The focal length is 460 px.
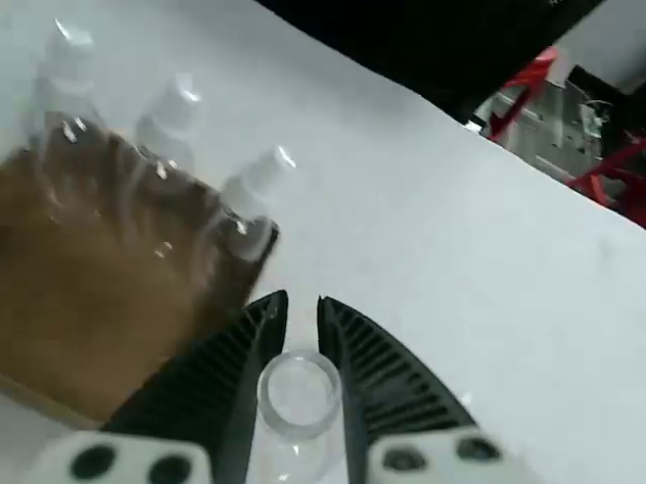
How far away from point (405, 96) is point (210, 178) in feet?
0.73

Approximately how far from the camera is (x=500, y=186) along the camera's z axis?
0.45 meters

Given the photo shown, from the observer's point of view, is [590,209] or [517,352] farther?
[590,209]

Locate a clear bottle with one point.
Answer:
(297, 389)

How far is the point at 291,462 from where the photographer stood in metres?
0.29

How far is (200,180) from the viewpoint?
1.201 feet

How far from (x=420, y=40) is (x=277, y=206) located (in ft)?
0.96

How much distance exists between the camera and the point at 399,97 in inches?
18.27

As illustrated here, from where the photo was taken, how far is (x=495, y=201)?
0.44 meters

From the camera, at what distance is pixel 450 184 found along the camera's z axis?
0.43 metres

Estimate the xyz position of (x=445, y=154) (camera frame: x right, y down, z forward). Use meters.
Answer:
(0.119, -0.085, 0.447)

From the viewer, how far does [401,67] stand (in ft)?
1.85

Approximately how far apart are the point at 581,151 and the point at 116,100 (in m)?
1.85

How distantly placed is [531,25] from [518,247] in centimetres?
23.6

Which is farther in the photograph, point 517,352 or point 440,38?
point 440,38

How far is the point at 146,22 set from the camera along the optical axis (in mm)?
428

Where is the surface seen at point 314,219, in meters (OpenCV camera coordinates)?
(-0.007, -0.019, 0.377)

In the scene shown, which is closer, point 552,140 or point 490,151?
point 490,151
